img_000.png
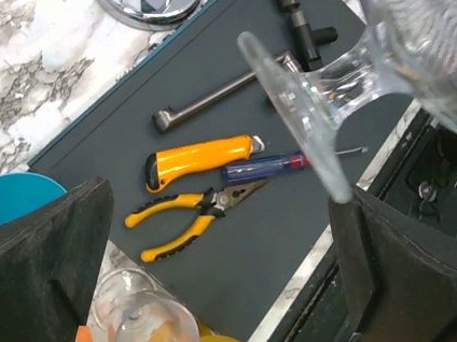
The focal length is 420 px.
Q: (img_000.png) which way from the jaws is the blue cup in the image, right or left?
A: left
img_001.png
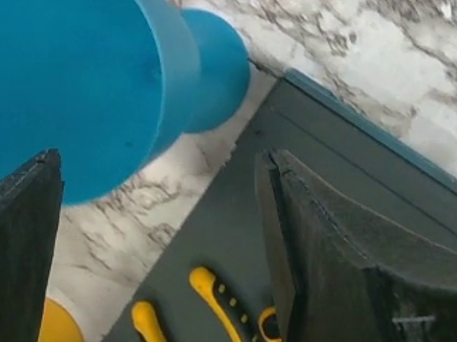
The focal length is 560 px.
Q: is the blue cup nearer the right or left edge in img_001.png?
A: left
